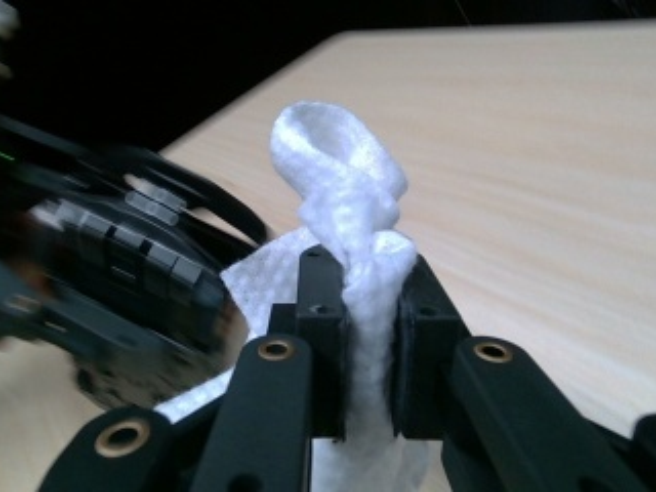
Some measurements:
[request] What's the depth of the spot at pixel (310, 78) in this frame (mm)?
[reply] 545 mm
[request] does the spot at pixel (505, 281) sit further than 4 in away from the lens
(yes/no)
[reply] Yes
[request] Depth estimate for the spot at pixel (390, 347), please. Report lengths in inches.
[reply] 3.3 in
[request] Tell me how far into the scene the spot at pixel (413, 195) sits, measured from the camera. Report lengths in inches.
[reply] 12.1 in
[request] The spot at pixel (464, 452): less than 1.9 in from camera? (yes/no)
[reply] No
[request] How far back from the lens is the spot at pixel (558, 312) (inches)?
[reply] 8.1 in
